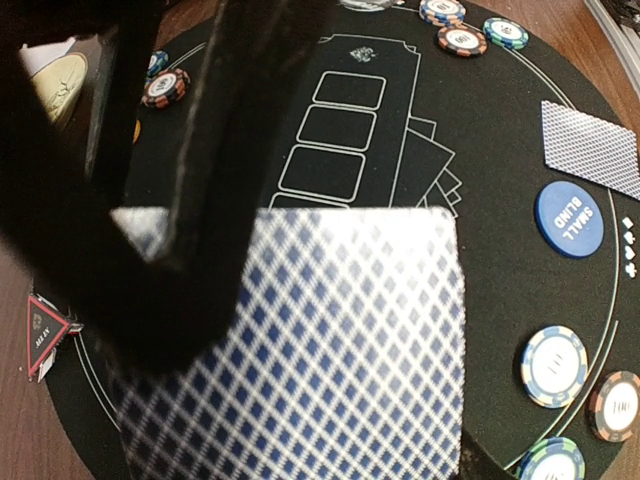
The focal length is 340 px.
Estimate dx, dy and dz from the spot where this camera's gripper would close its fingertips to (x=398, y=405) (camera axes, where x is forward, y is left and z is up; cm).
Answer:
(-4.0, -1.1, 2.6)

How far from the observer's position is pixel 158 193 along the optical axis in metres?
0.205

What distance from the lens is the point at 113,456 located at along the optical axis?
149 mm

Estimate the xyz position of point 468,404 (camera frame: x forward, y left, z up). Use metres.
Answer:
(0.142, -0.067, -0.075)

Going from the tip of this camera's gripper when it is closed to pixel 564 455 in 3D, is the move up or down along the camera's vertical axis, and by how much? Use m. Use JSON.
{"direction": "down", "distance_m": 0.051}

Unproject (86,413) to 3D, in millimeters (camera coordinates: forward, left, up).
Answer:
(160, 155, -105)

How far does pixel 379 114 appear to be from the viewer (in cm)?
20.4

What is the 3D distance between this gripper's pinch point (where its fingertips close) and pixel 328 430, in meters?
0.050

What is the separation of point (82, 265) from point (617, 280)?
0.231 meters

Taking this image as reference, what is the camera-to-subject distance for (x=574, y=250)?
0.511ft

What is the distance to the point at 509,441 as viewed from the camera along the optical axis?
0.132 meters

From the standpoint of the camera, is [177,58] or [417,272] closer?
[417,272]

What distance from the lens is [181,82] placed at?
22.6cm

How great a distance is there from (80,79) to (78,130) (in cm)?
6.2

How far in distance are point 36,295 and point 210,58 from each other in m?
0.270

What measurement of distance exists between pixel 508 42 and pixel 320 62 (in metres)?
0.157

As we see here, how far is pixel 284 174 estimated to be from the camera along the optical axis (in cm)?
19.7

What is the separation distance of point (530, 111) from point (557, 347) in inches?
6.25

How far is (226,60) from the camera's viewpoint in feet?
0.115

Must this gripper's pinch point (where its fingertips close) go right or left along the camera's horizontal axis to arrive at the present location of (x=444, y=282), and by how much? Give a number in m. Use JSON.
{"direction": "right", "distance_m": 0.020}

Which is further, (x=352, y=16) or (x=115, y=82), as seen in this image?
(x=352, y=16)

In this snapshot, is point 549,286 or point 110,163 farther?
point 549,286

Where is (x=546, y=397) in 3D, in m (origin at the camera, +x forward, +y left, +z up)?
(0.131, -0.107, -0.073)

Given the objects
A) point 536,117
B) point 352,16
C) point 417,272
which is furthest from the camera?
point 352,16

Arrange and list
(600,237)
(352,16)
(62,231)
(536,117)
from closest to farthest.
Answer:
1. (62,231)
2. (600,237)
3. (536,117)
4. (352,16)

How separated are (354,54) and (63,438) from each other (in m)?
0.352

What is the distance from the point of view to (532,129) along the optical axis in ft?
0.620
